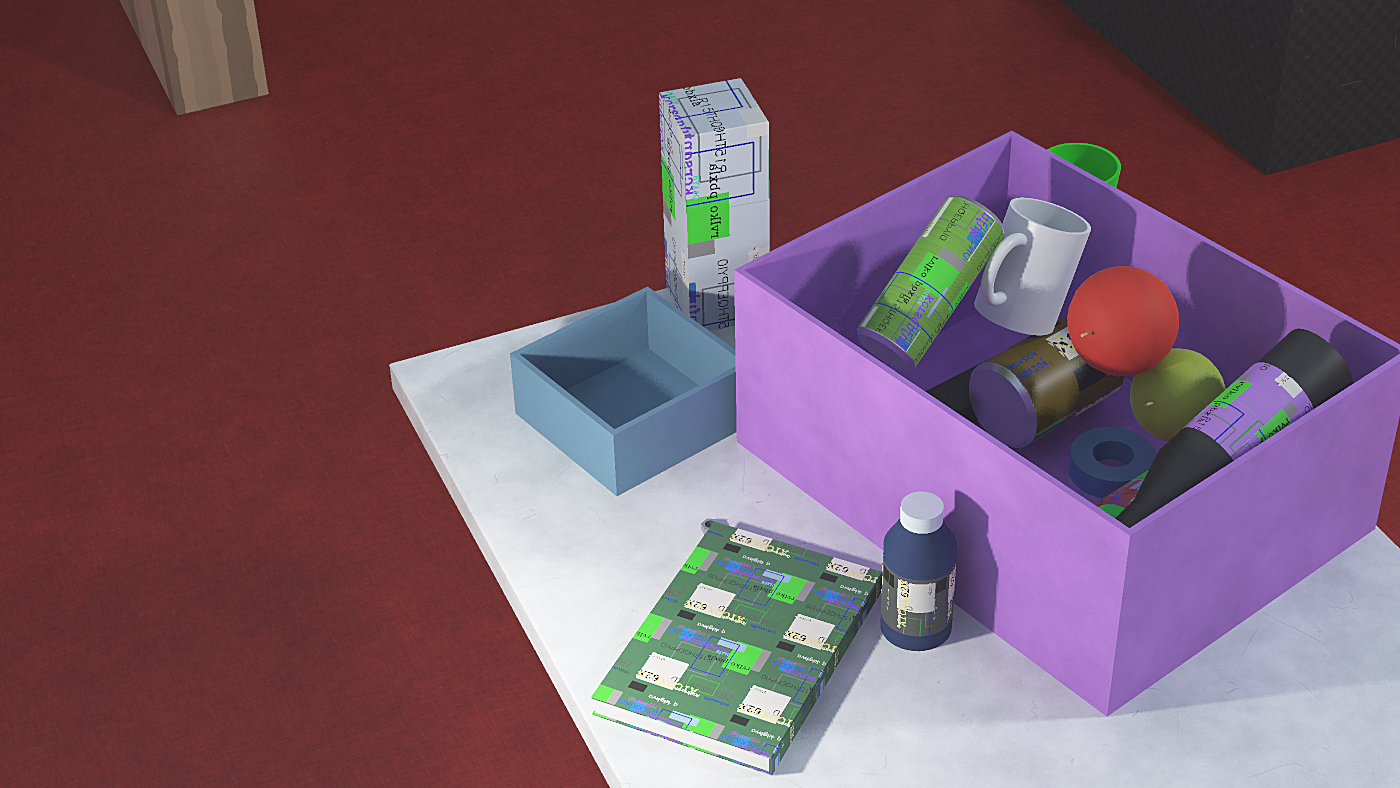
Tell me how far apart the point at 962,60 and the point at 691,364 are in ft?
6.29

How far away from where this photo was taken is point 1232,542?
159.4cm

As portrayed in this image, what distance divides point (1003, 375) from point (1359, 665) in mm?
346

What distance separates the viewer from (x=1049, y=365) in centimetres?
178.5

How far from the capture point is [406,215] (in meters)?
3.37

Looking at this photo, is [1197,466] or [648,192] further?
[648,192]

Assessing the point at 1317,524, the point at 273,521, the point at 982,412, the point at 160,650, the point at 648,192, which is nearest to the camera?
the point at 1317,524

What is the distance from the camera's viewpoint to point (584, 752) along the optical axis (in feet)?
8.29

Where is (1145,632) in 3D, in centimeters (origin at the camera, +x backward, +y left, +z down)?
(-157.3, -30.7, 16.4)

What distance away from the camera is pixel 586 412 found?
1776 millimetres

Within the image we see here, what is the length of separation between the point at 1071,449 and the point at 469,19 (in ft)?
7.38

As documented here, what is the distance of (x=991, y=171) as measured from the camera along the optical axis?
188.2 centimetres

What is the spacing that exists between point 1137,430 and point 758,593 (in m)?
0.37

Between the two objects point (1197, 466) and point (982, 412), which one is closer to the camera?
point (1197, 466)

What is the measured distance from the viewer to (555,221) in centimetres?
334.7

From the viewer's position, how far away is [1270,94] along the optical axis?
3329mm

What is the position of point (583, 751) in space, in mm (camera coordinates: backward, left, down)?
(-2526, 129, 396)
